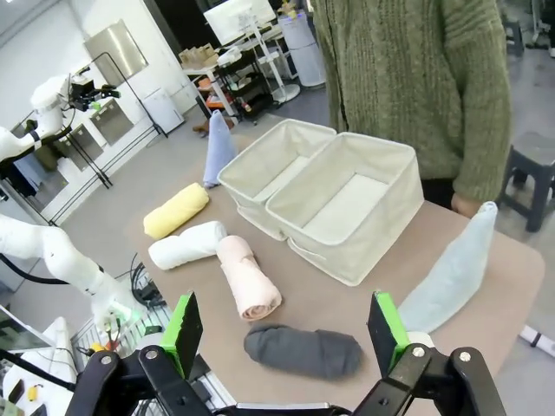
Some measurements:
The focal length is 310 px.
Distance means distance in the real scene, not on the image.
| the spot at (40, 191) distance from the spot at (192, 52) | 286 cm. |
| the spot at (192, 52) depth | 291 cm. |
| the spot at (254, 50) ↔ the spot at (549, 228) distance | 314 cm. |
| depth reading for the spot at (19, 181) | 306 cm. |
| distance from camera to the spot at (254, 50) | 308 cm. |
| nearer item, the spot at (549, 228) vs the spot at (40, 191) | The spot at (549, 228). |
| point-to-point distance the spot at (19, 181)–the spot at (312, 87) | 389 cm. |
